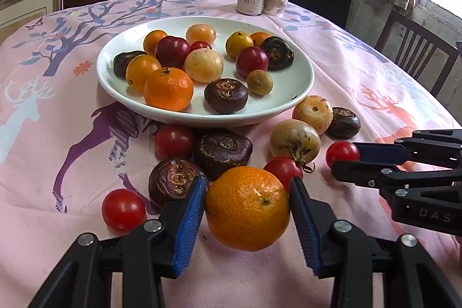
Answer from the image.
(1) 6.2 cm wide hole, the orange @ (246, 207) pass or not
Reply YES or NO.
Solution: YES
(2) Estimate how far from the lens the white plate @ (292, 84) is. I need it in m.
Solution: 0.263
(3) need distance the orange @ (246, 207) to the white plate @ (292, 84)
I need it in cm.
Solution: 19.1
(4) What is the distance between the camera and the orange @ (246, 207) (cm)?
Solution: 10.1
